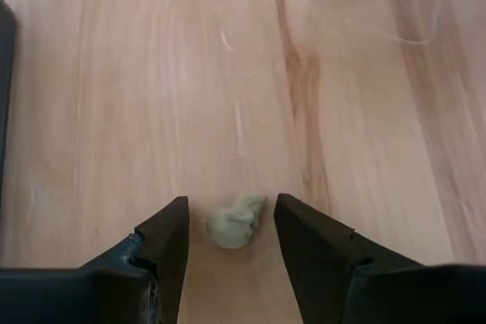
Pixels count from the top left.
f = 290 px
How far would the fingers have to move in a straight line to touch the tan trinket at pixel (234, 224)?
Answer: roughly 11 mm
